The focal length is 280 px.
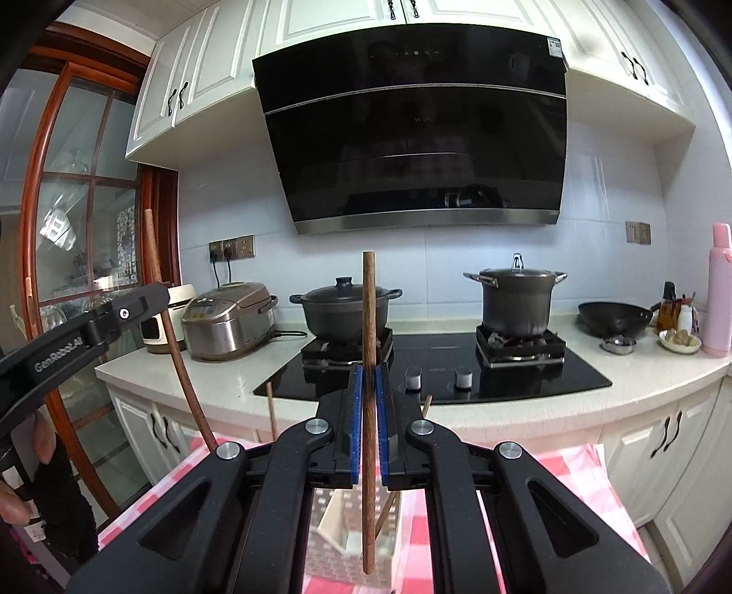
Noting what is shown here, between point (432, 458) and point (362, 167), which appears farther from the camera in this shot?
point (362, 167)

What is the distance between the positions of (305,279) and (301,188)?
0.36 metres

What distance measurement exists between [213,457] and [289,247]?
1.07 meters

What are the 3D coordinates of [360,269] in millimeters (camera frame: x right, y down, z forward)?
(-28, -118, 1027)

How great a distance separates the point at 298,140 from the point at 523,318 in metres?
0.79

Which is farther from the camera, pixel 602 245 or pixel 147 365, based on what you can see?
pixel 602 245

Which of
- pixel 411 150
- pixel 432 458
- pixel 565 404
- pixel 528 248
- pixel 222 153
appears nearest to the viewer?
pixel 432 458

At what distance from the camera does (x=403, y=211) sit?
0.85m

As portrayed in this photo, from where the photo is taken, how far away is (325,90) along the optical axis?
0.62 meters

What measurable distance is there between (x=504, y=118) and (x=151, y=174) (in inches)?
60.87

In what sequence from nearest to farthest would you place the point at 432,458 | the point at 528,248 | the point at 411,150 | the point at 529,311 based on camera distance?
the point at 432,458
the point at 529,311
the point at 411,150
the point at 528,248

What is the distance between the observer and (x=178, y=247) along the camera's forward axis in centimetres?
117.7

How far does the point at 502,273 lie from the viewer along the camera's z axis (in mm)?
611

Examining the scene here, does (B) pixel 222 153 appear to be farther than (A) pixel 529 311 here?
Yes

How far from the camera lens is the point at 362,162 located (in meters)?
0.76

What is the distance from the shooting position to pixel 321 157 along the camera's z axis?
2.502 ft

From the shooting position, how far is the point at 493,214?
805mm

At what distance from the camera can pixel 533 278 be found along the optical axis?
0.56m

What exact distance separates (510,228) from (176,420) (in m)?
1.23

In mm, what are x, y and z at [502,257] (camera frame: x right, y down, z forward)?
(481, -159, 920)

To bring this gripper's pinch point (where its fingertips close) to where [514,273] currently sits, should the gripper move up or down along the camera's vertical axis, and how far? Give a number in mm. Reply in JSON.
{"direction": "up", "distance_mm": 105}

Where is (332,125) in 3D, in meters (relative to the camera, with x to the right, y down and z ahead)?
(-0.102, -0.506, 0.693)

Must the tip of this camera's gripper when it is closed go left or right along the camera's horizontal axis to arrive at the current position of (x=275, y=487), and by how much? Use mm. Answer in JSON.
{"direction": "left", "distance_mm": 23}

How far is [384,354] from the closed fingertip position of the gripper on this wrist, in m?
0.56

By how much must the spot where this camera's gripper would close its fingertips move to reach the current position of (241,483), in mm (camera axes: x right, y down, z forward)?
(-35, 13, -70)

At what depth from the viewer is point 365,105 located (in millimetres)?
645

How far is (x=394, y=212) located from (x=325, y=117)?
0.37 meters
